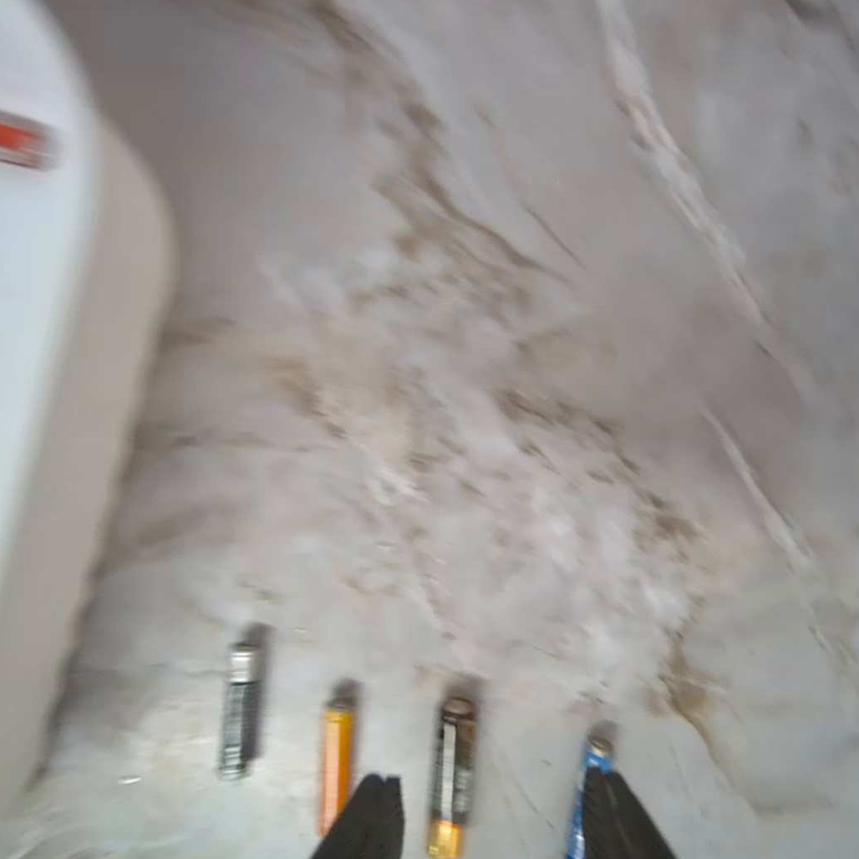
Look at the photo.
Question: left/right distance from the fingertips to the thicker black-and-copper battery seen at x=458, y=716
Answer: left 0.5 inches

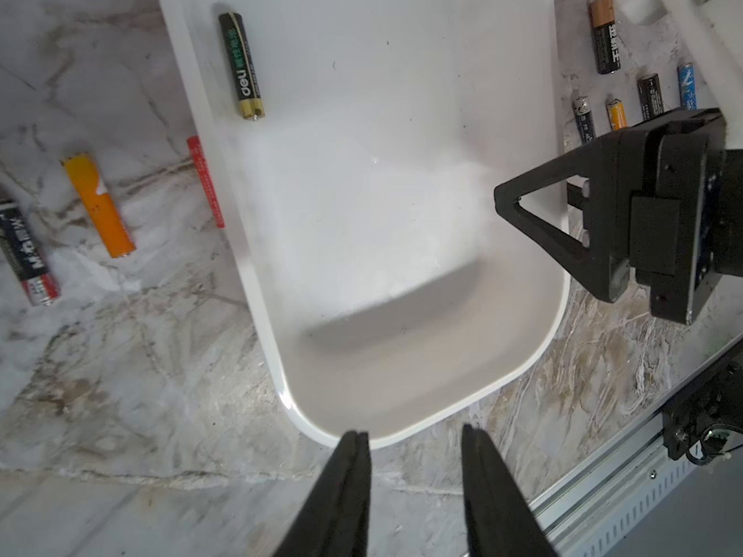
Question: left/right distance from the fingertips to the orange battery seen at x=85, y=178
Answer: left 5.6 inches

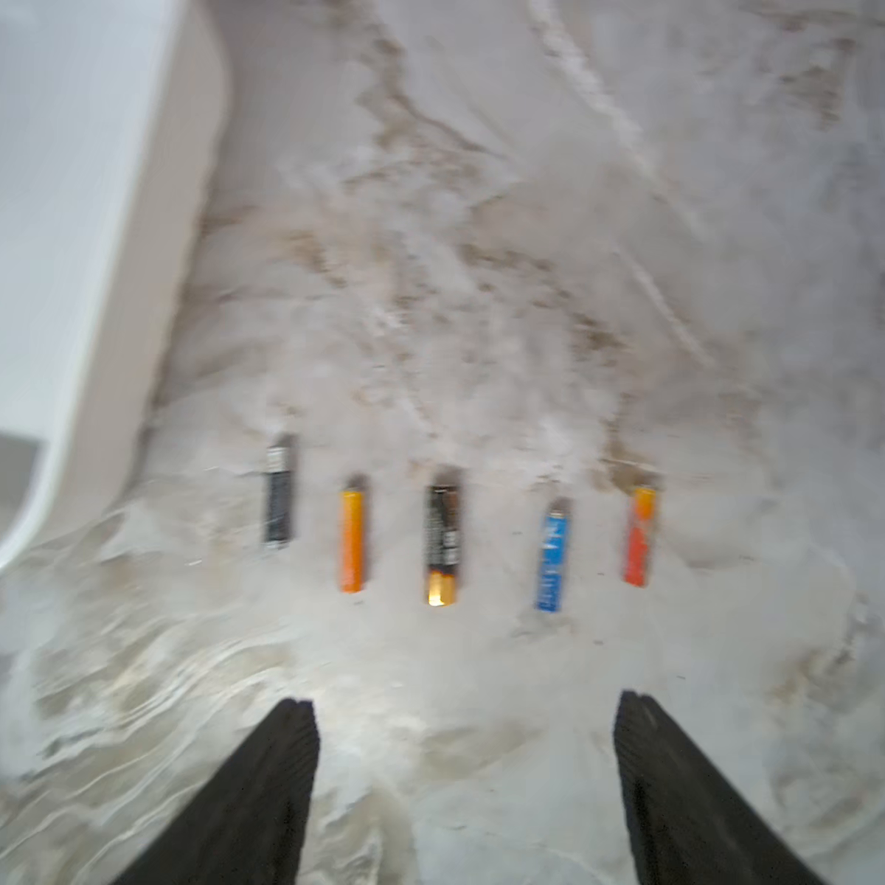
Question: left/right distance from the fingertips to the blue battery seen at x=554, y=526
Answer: right 1.5 inches

